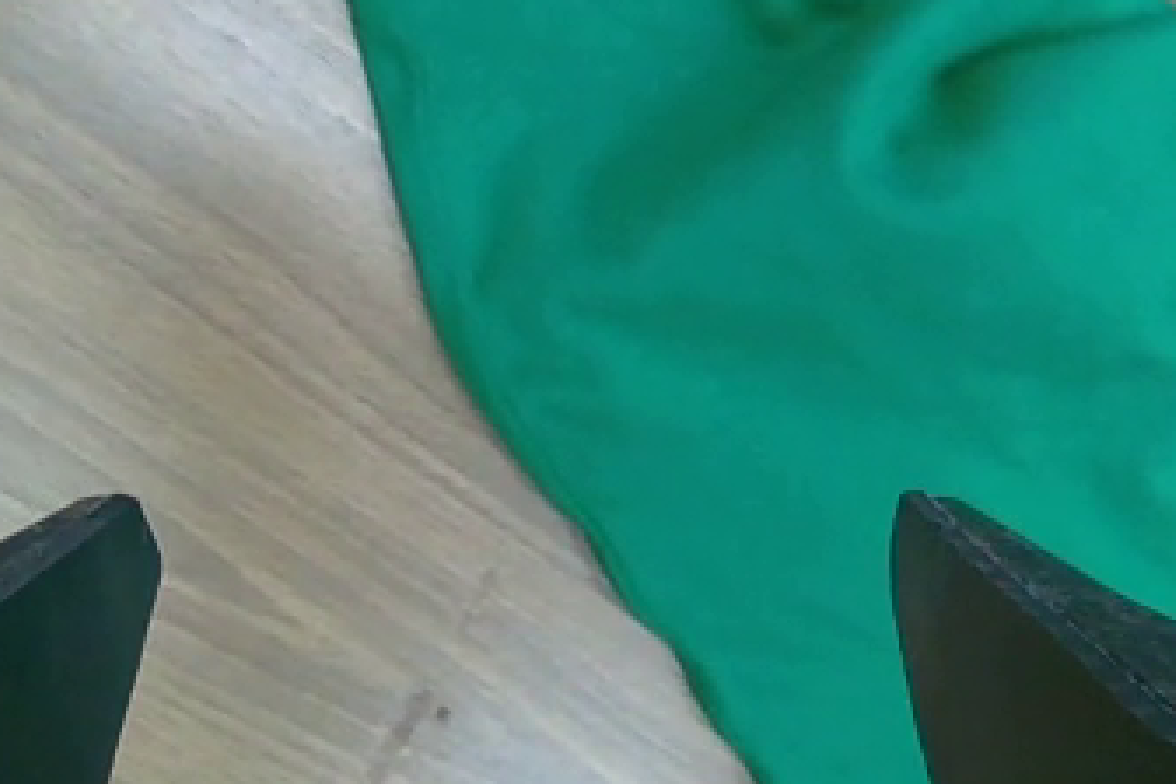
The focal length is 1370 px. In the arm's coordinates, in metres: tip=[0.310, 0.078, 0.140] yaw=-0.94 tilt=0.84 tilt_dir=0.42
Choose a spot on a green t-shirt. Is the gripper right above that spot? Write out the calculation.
Green t-shirt: pixel (831, 194)
Going straight down, the gripper lands at: (397, 409)
Gap right in the picture ≈ 0.086 m
Gap up in the picture ≈ 0.041 m
Picture right, in the arm's axes = (cos(yaw), sin(yaw)) = (cos(-0.94), sin(-0.94)) = (0.590, -0.808)
Picture up, in the arm's axes = (-sin(yaw), cos(yaw)) = (0.808, 0.590)
Move = gap right × picture right + gap up × picture up = 0.086 × (0.590, -0.808) + 0.041 × (0.808, 0.590) = (0.084, -0.045) m
Goal = tip + move = (0.310, 0.078) + (0.084, -0.045) = (0.394, 0.033) m
Length of the move = √(0.084² + (-0.045)²) = 0.095 m
Lined up (within 0.02 m)? 0.095 ≥ 0.02, so no
